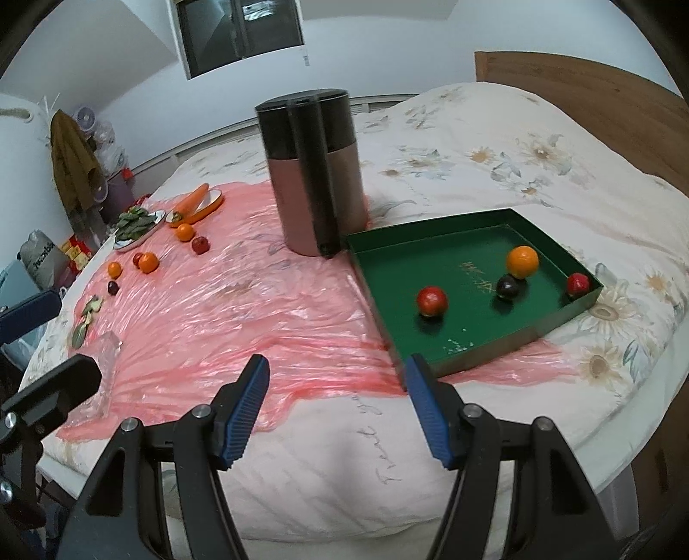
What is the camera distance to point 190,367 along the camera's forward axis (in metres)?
0.24

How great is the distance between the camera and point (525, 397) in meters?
0.17

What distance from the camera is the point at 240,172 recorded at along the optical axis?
779mm

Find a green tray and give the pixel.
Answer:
(379, 276)

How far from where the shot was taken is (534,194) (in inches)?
16.71

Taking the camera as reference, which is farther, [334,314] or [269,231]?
[269,231]

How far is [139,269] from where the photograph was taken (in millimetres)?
454

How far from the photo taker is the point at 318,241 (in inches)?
15.03

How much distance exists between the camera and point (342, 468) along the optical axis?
0.16m

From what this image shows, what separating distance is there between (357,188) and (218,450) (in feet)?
1.23

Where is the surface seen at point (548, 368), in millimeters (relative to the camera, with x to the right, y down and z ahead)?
(201, 76, 185)

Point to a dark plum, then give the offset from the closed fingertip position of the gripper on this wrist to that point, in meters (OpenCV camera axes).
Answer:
[507,288], offset (0.188, -0.037, 0.122)

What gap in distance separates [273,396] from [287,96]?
1.187 feet

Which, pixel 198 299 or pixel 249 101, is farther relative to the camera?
pixel 249 101

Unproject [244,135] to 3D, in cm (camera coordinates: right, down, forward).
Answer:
(-73.6, -121.7, 175.2)

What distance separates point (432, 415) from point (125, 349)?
40.7 centimetres

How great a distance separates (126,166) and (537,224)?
272.9cm

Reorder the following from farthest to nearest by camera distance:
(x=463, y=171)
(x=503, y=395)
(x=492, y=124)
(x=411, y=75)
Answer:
1. (x=411, y=75)
2. (x=492, y=124)
3. (x=463, y=171)
4. (x=503, y=395)

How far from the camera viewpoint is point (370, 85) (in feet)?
5.14
